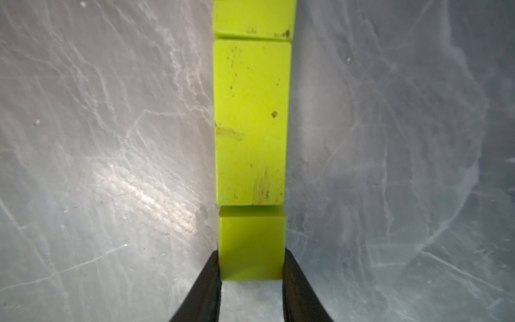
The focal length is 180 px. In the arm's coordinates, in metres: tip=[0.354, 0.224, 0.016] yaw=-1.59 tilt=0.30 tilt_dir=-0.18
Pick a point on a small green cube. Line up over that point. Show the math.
Small green cube: pixel (252, 245)
Where the gripper would land: (253, 260)
Error right in the image ≈ -0.001 m
Error up in the image ≈ 0.016 m
Image right, in the arm's axes = (cos(yaw), sin(yaw)) = (cos(-1.59), sin(-1.59)) = (-0.019, -1.000)
Image up, in the arm's axes = (-sin(yaw), cos(yaw)) = (1.000, -0.019)
Move = error right · image right + error up · image up = -0.001 · (-0.019, -1.000) + 0.016 · (1.000, -0.019) = (0.016, 0.001) m
New position = tip + move = (0.354, 0.224) + (0.016, 0.001) = (0.370, 0.225) m
Length of the move = √(0.016² + 0.001²) = 0.016 m
Lined up already (within 0.02 m)? 0.016 < 0.02, so yes
